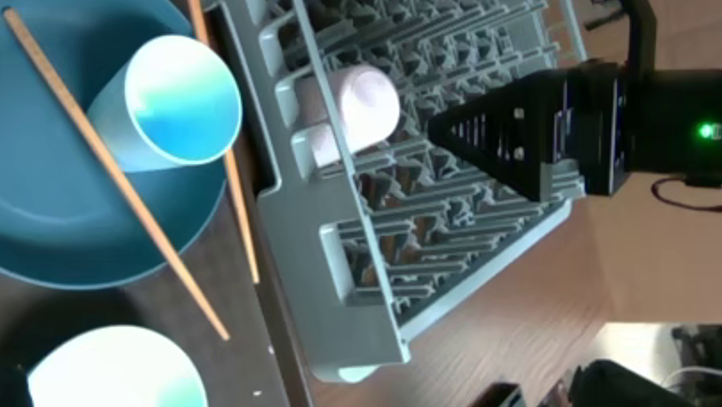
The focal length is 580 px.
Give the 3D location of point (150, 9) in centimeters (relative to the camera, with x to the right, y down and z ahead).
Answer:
(-14.0, -12.8, 36.8)

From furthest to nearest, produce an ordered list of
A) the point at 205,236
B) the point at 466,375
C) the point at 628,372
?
the point at 466,375 > the point at 205,236 > the point at 628,372

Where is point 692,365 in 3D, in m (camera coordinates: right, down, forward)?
(1.698, 0.831, 3.190)

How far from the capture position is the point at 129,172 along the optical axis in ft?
1.186

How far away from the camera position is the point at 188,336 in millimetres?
399

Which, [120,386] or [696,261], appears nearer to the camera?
[120,386]

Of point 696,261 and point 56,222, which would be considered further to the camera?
point 696,261

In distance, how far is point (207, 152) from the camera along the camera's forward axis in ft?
1.104

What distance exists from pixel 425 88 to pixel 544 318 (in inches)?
13.96

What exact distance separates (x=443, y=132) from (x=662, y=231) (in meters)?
0.657

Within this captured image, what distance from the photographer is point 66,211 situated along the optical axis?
34.5 cm

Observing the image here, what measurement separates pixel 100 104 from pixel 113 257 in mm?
93

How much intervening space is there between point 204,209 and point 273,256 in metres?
0.103

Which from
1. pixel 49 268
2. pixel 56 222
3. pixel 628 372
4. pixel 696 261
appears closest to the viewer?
pixel 628 372

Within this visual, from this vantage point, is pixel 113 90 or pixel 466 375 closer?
pixel 113 90

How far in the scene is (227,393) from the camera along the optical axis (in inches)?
16.37

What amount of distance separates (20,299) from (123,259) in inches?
2.46

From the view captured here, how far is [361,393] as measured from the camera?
20.36 inches

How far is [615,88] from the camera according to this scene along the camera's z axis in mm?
292

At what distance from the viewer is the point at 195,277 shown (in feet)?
1.344

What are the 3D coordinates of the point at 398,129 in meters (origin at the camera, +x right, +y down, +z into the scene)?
(0.035, -0.073, 0.578)

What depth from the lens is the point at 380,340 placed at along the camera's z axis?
1.388 feet

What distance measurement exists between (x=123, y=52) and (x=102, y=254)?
0.139 m
